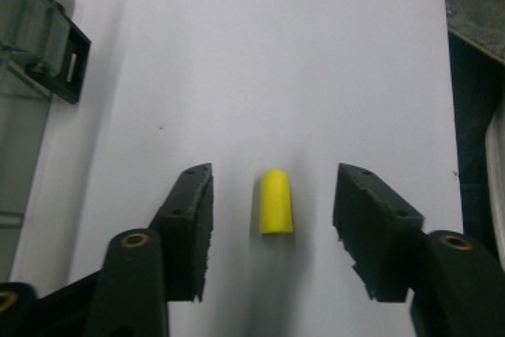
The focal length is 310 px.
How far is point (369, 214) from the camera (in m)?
0.077
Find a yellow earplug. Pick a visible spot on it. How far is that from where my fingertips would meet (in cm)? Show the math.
Where the fingertips would meet: pixel (274, 188), depth: about 11.4 cm
Yellow earplug: pixel (277, 204), depth: about 11.4 cm
Forward = object depth - fingertip depth = 11.4 - 11.4 = 0.0 cm
Right of the fingertips: about 0.1 cm
Down from the fingertips: about 0.6 cm
Straight-line distance = sqrt(forward^2 + right^2 + down^2) = sqrt(0.0^2 + 0.1^2 + 0.6^2) = 0.6 cm
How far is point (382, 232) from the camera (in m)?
0.071
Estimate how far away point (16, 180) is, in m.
0.110
